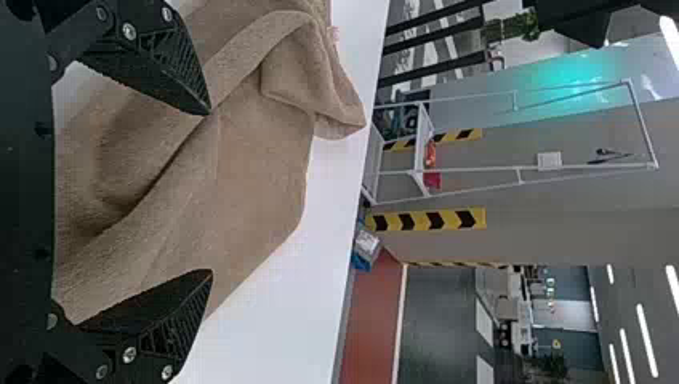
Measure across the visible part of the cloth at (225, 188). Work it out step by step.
Actual size ~ 20.3 cm
Endpoints: (127, 88), (279, 244)
Apparent size = sqrt((279 - 127)**2 + (244 - 88)**2) = 218 px
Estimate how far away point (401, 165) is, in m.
2.52
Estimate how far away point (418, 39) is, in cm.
233.2
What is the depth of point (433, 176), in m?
2.14
